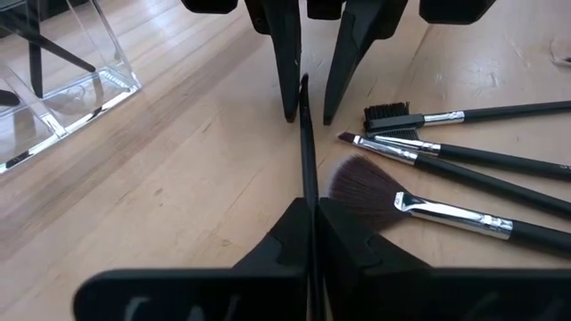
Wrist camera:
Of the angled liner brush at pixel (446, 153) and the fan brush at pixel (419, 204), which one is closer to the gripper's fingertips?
fan brush

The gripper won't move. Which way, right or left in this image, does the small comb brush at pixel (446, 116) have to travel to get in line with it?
left

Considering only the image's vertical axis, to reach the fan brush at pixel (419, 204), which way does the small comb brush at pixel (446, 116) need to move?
down

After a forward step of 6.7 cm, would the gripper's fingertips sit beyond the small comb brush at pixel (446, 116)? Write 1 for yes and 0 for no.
1

